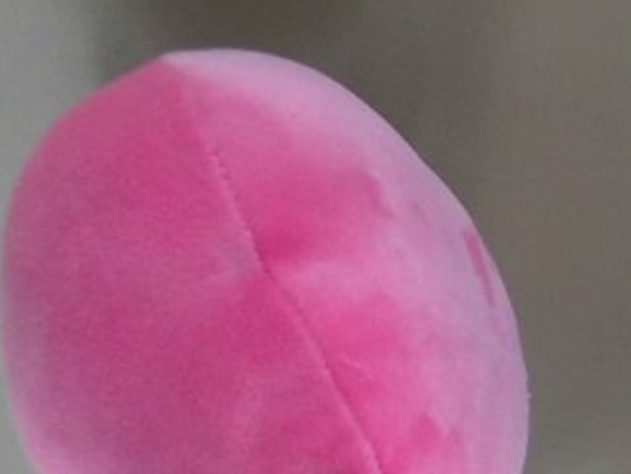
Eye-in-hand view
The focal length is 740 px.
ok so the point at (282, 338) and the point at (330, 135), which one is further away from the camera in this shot point at (330, 135)
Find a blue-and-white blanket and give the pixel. No blue-and-white blanket in this image.
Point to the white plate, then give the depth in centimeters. Not in the image.
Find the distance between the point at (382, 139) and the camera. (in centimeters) 17.2
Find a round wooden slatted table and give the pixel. No round wooden slatted table in this image.
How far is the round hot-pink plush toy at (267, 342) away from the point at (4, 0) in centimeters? 27.3
